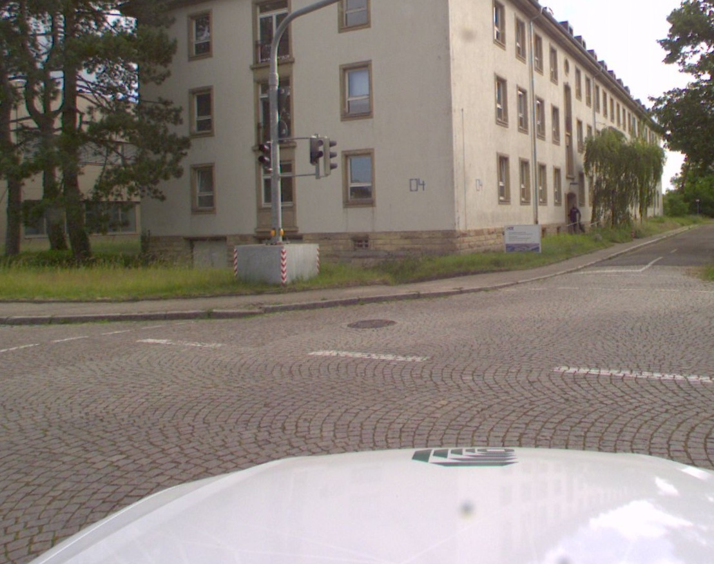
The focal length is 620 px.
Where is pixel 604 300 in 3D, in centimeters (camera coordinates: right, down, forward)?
(451, 34, 1088)

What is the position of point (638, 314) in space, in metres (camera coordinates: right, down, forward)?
(4.36, 0.52, 9.18)

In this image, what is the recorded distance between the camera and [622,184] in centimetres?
3657

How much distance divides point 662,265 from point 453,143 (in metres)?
8.73

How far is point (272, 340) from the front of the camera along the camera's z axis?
8.91 metres

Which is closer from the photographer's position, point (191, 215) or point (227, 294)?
point (227, 294)

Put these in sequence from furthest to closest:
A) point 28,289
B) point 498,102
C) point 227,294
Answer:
point 498,102, point 28,289, point 227,294

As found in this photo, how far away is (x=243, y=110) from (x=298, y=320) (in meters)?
19.1

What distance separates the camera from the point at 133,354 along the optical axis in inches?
334

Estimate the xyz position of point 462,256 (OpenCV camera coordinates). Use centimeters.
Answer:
(367, -86, 2095)

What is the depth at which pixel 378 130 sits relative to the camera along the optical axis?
24149mm

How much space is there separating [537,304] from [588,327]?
8.17 feet

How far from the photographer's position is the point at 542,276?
651 inches

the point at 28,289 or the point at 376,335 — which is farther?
the point at 28,289

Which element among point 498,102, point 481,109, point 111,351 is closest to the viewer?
point 111,351

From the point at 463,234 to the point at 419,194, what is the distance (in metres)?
2.26

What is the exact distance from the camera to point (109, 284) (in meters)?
15.5

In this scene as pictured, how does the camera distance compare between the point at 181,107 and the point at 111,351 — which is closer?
the point at 111,351

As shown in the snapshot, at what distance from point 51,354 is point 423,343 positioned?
4.81m

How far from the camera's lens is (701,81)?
28115 mm

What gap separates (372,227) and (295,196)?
155 inches

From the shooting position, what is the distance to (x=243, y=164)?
28193 mm

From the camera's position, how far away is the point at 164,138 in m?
26.2
